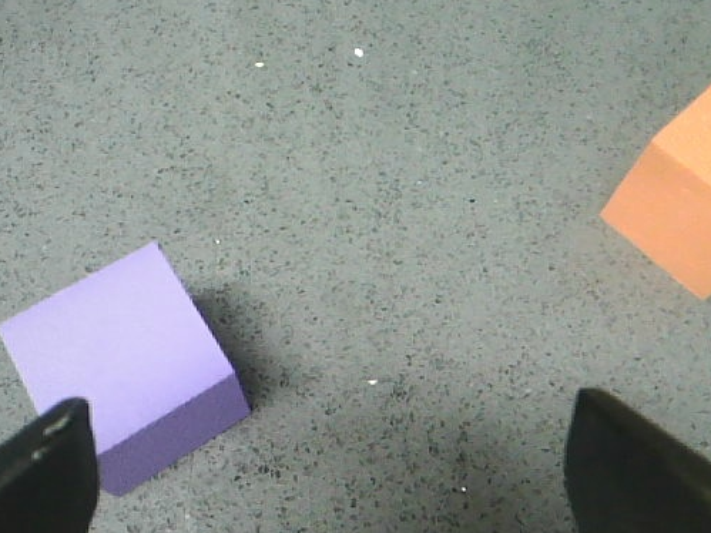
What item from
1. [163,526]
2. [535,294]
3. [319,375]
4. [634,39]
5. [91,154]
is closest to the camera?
[163,526]

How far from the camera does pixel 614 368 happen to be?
0.307m

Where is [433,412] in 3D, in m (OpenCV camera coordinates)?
(0.033, 0.061, 0.295)

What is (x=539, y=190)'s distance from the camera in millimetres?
343

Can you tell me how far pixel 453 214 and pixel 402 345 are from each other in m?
0.071

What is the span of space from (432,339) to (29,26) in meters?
0.271

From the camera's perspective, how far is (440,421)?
294 millimetres

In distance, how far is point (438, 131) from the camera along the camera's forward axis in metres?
0.355

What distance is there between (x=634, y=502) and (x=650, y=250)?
9.86 inches

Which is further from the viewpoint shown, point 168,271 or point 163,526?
point 163,526

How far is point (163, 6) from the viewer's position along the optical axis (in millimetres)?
382

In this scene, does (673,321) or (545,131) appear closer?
(673,321)

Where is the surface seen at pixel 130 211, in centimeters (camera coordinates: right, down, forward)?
(-10.6, -2.6, 32.8)

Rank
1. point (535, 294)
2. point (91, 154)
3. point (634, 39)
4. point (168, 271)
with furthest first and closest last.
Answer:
1. point (634, 39)
2. point (91, 154)
3. point (535, 294)
4. point (168, 271)

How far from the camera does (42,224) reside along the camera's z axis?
1.060 feet

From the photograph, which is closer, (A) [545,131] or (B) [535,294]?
(B) [535,294]

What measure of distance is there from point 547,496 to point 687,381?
0.264 ft

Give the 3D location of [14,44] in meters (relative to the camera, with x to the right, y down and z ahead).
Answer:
(-0.180, -0.117, 0.366)

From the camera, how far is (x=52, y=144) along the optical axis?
342mm

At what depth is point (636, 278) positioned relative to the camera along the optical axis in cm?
32.5

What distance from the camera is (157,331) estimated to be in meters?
0.242

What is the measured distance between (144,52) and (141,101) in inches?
1.28

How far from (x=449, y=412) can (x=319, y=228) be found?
0.102 m
